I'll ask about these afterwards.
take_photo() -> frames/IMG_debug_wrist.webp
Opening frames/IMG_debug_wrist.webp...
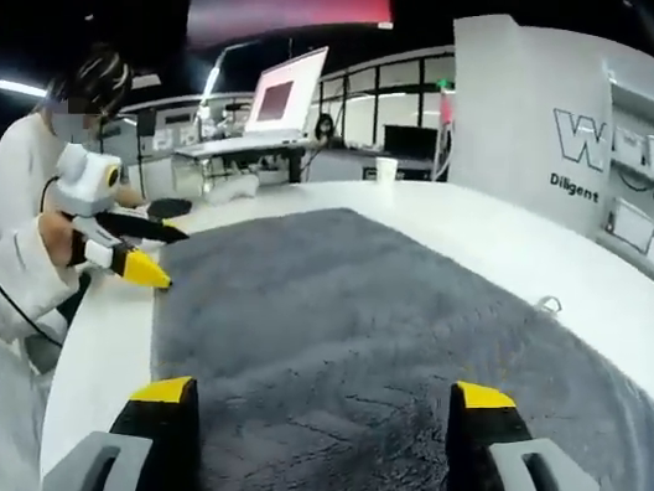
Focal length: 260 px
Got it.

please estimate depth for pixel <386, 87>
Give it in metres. Approx. 3.85 m
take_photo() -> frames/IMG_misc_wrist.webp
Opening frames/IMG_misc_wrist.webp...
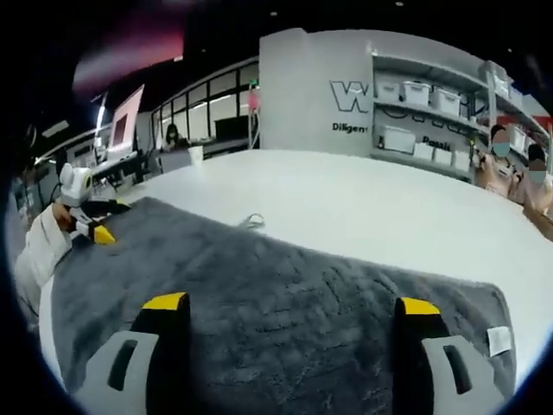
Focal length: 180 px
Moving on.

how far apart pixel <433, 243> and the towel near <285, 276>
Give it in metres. Approx. 0.21 m
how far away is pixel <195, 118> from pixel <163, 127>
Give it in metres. Approx. 2.01 m
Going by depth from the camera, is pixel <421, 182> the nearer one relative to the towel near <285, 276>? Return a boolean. False
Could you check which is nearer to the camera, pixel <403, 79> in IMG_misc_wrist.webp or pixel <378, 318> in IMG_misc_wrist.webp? Pixel <378, 318> in IMG_misc_wrist.webp
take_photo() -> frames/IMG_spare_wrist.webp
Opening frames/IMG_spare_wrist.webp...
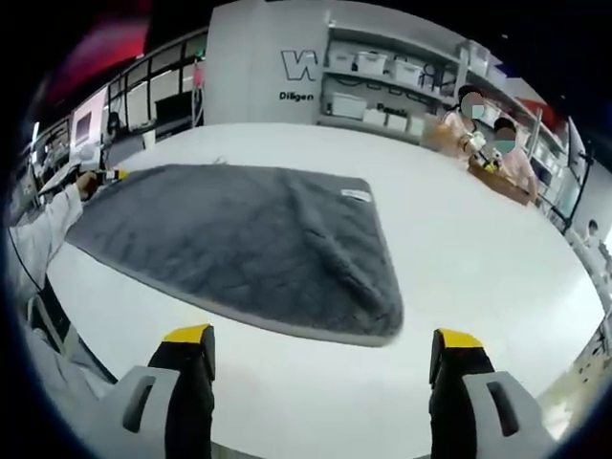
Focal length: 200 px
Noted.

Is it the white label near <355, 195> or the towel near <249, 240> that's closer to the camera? The towel
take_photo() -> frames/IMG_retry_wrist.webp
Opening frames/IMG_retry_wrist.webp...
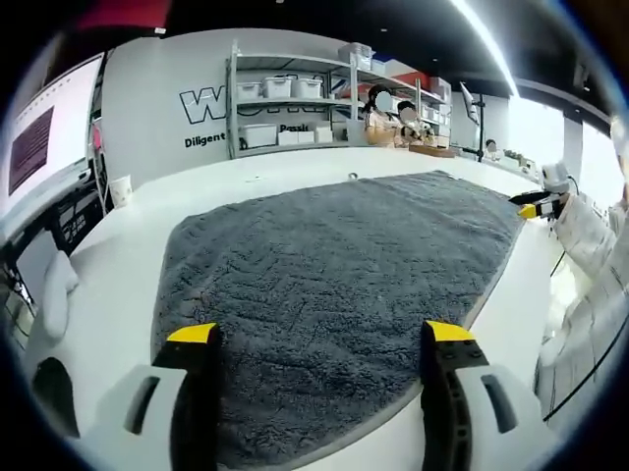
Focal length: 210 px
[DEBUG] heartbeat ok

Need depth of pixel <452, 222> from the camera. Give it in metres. Approx. 0.24 m
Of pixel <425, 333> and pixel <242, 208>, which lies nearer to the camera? Pixel <425, 333>
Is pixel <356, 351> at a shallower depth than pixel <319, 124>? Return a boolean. True
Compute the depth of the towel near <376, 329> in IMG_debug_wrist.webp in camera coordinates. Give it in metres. Approx. 0.19 m
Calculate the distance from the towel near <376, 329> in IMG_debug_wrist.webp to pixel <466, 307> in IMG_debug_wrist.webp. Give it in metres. Approx. 0.10 m
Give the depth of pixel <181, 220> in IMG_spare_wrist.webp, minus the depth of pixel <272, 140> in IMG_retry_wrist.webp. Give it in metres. -2.00 m
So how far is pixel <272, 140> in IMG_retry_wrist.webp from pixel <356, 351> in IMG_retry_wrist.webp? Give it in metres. Approx. 2.52 m
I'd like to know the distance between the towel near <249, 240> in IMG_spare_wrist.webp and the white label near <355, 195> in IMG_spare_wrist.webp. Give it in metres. Approx. 0.20 m
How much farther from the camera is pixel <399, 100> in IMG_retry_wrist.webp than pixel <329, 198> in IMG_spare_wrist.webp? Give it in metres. 2.40 m
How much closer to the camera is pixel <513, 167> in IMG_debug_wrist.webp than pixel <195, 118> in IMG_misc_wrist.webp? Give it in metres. 1.94 m
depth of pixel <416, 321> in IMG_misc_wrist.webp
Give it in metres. Approx. 0.07 m
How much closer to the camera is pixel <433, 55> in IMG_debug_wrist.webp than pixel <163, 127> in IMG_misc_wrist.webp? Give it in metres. 1.91 m
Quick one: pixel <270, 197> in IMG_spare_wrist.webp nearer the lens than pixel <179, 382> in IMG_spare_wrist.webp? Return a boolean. False
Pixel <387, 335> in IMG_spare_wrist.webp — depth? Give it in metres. Approx. 0.16 m
